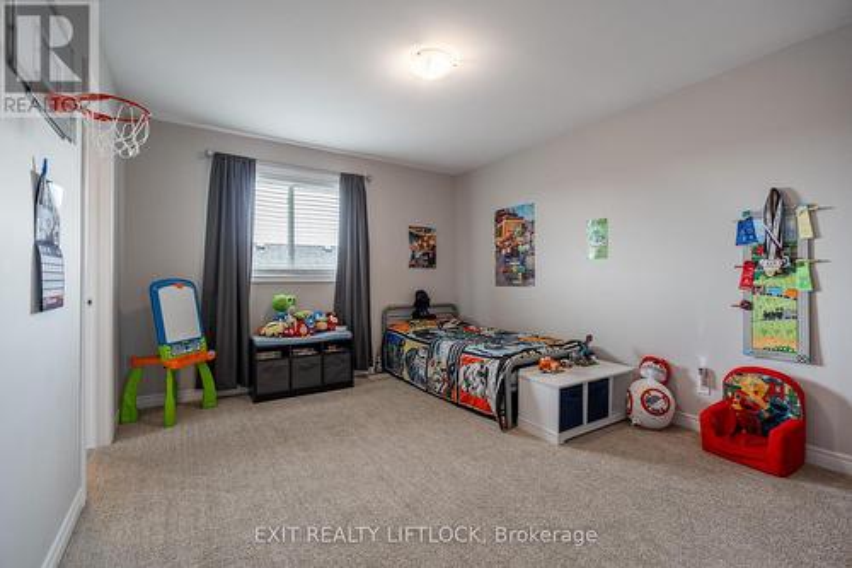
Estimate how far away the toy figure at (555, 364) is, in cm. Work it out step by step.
Edges: (537, 366), (569, 366)
True size ≈ 25.1 cm
Apparent size = 569 - 537 = 32 px
Focal length ≈ 390 px
Distance = focal length * true size / apparent size = 390 * 25.1 / 32 = 305.9 cm
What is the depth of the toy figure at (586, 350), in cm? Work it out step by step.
Edges: (587, 334), (587, 366)
True size ≈ 27.4 cm
Apparent size = 366 - 334 = 32 px
Distance = focal length * true size / apparent size = 390 * 27.4 / 32 = 333.9 cm
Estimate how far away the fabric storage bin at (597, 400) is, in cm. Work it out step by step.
Edges: (598, 379), (598, 420)
True size ≈ 31.9 cm
Apparent size = 420 - 379 = 41 px
Distance = focal length * true size / apparent size = 390 * 31.9 / 41 = 303.4 cm
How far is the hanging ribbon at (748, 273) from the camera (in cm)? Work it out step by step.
Edges: (748, 260), (746, 290)
True size ≈ 21.0 cm
Apparent size = sqrt((748 - 746)^2 + (290 - 260)^2) = 30 px
Distance = focal length * true size / apparent size = 390 * 21.0 / 30 = 273.0 cm
